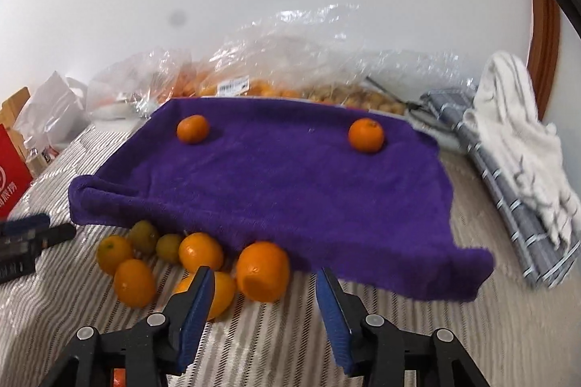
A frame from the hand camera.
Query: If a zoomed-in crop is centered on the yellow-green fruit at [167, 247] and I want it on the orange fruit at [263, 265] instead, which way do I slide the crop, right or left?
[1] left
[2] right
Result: [2]
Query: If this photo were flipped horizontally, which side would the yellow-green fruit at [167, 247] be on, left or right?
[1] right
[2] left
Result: [1]
